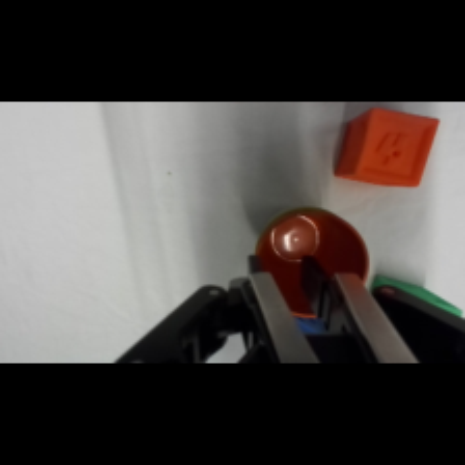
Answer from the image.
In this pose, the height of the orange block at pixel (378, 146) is 5.0 cm.
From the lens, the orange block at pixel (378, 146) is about 20.9 cm away.
